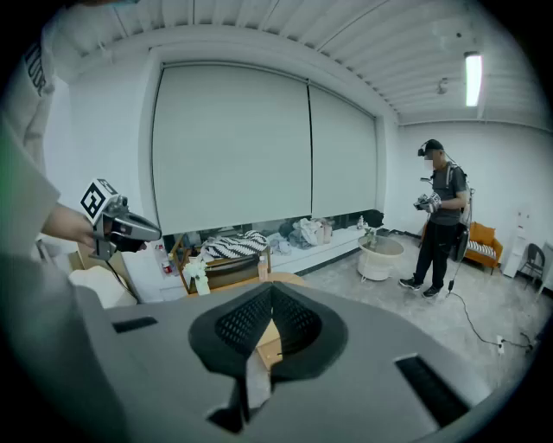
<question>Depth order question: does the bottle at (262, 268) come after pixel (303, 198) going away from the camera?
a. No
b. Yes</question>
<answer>a</answer>
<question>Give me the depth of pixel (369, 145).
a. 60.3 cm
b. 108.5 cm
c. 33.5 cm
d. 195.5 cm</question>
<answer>d</answer>
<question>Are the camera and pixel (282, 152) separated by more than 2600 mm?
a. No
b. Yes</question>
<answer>a</answer>
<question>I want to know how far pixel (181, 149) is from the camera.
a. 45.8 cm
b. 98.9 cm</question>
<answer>b</answer>
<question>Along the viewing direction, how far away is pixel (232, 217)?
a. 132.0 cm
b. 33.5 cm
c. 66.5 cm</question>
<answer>a</answer>
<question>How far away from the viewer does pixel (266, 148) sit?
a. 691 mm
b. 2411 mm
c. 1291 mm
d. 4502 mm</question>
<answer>c</answer>
